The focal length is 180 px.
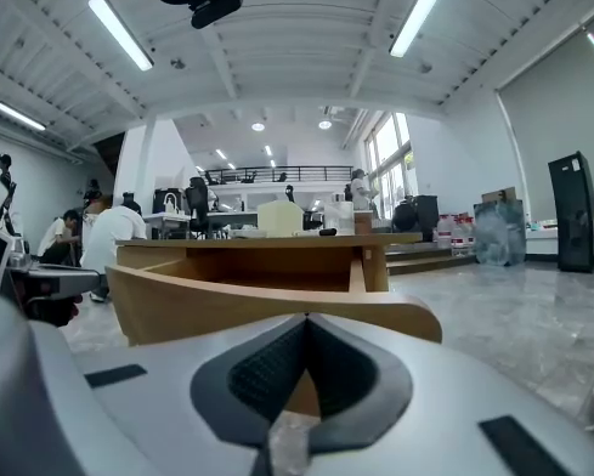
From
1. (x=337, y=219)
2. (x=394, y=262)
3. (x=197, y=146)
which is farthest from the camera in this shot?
(x=197, y=146)

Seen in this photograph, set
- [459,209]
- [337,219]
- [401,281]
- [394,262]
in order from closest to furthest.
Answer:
[337,219] < [401,281] < [394,262] < [459,209]

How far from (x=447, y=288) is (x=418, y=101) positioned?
336.2 centimetres

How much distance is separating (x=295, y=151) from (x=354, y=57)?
462.4cm

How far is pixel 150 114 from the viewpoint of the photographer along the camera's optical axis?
2411mm

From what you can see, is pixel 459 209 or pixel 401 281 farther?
pixel 459 209

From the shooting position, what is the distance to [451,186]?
9.103 feet

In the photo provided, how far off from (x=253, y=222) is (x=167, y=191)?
180.1 cm

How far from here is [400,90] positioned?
2.341 meters

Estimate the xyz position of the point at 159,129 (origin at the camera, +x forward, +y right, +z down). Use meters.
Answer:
(2.562, -2.500, -1.887)

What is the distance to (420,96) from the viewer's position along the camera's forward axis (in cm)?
239.2

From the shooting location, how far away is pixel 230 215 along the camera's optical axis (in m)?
2.146

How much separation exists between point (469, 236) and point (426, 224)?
90.8cm

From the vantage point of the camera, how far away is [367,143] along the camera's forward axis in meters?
6.247

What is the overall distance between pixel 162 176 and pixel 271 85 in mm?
3193

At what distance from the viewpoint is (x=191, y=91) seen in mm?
2323

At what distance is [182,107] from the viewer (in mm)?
2424

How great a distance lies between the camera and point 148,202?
256.9 cm

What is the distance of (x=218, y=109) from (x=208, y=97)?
10.50 inches

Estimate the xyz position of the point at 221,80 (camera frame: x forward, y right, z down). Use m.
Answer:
(2.198, -1.222, -2.426)

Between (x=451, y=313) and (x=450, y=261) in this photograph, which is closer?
(x=451, y=313)

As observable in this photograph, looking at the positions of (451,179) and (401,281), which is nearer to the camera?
(401,281)

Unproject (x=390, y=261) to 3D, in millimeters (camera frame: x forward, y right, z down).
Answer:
(2226, 1209, 323)
